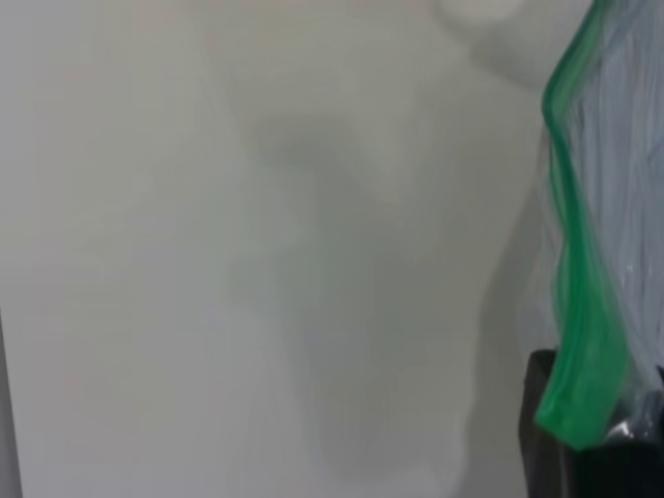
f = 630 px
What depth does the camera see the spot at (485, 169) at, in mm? 351
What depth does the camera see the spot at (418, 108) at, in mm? 375
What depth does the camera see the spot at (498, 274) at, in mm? 323
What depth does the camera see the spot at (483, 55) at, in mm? 379
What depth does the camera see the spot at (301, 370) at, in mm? 318
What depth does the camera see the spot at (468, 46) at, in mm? 384
